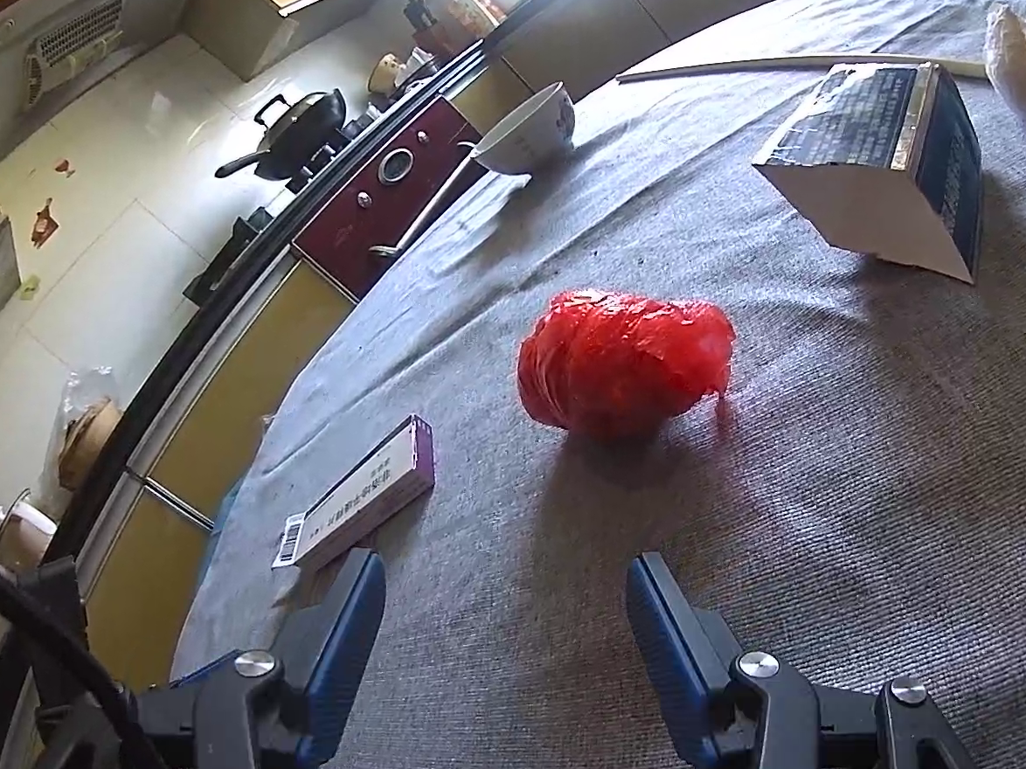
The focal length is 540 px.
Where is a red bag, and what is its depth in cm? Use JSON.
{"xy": [610, 363], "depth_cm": 14.8}
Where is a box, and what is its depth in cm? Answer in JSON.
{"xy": [876, 158], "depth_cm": 11.1}
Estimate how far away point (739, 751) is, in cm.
6.1
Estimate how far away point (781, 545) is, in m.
0.118
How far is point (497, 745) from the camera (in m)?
0.137
